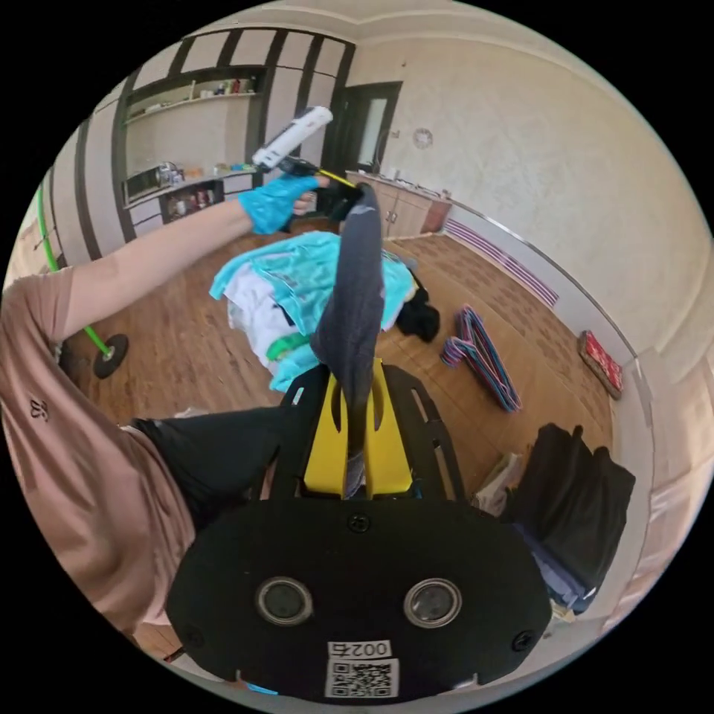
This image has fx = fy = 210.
> How much farther into the scene does pixel (440, 236) lie than pixel (204, 322)?
0.47 metres
> what depth is pixel (330, 274) at
0.81 metres
> Distance of pixel (193, 323) from the lens?
1.38 metres
> How far is pixel (207, 347) from me, looking through this camera?
1.28 metres
> Camera distance of pixel (395, 224)?
1.97 metres
> For this image, determine the depth of pixel (469, 229).
1.79 metres
